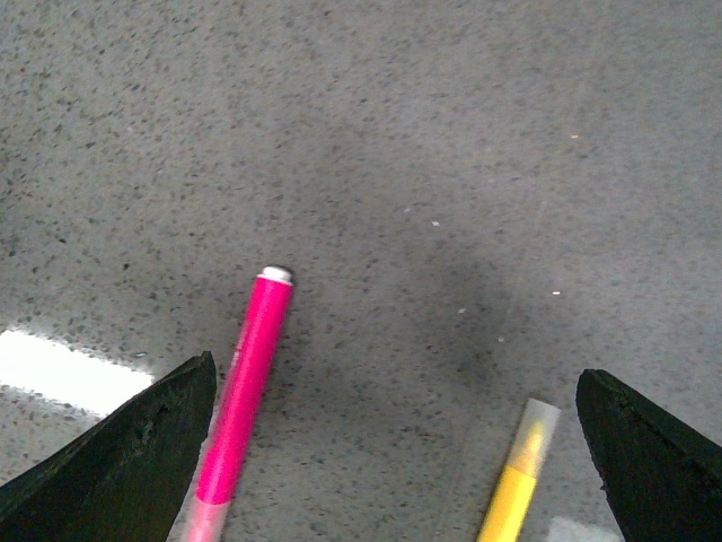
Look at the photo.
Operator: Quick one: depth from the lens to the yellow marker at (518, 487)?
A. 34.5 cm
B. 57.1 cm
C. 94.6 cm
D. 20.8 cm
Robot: D. 20.8 cm
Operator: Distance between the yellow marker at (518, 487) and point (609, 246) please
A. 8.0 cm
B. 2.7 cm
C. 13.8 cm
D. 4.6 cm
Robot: C. 13.8 cm
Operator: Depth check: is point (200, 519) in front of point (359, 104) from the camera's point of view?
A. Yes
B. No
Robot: A. Yes
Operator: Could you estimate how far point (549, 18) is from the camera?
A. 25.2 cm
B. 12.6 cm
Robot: A. 25.2 cm
